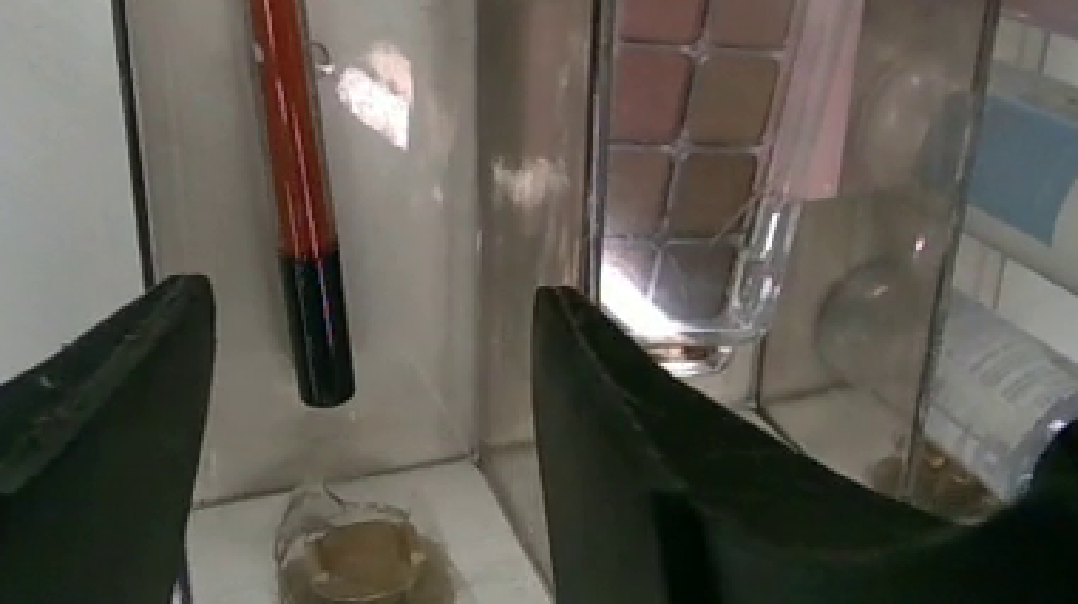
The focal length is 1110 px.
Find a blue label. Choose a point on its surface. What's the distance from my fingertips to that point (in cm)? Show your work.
Where the fingertips would meet: at (367, 302), depth ≈ 14.9 cm
Blue label: at (1034, 151), depth ≈ 22.7 cm
Ahead = object depth − fingertip depth = 22.7 − 14.9 = 7.8 cm
Right of the fingertips ≈ 13.4 cm
Down from the fingertips ≈ -2.2 cm
Distance = √(ahead² + right² + down²) = √(7.8² + 13.4² + (-2.2)²) = 15.7 cm
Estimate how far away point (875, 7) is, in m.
0.231
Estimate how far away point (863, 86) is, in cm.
23.6
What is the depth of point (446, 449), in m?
0.276
